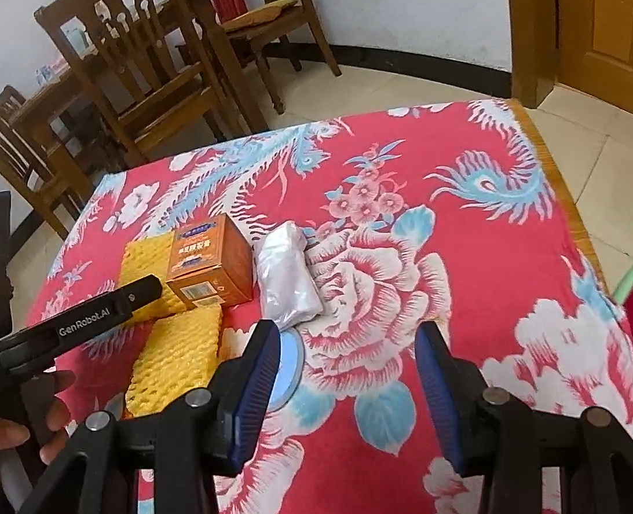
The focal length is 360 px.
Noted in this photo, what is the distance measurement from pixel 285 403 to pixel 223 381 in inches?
4.42

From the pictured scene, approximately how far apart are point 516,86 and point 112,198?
51.46 inches

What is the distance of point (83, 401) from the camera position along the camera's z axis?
0.235 meters

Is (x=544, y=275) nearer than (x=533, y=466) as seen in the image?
No

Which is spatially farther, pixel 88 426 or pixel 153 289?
pixel 153 289

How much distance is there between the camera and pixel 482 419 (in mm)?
70

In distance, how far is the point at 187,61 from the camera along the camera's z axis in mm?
985

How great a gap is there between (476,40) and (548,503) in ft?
4.642

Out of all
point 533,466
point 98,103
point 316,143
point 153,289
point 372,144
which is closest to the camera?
point 533,466

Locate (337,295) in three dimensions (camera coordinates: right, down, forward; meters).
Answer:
(0.013, 0.024, 0.224)

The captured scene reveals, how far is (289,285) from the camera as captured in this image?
211 mm

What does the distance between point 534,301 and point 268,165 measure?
0.866 ft

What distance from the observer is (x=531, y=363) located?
15.6cm

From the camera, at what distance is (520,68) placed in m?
0.983

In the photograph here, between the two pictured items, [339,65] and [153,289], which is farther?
[339,65]

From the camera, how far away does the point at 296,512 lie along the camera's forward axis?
15.0 centimetres

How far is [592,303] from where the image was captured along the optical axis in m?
0.156

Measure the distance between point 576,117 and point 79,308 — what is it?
1.442 meters

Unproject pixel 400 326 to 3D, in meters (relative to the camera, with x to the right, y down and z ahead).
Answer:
(0.047, 0.040, 0.196)

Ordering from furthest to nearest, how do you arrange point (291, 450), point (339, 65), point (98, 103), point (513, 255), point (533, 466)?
point (339, 65) > point (98, 103) > point (513, 255) > point (291, 450) > point (533, 466)

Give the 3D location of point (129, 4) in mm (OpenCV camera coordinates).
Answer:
(-547, -687, 705)

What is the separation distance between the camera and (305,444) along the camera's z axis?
0.172m

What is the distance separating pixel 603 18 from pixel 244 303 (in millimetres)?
1457
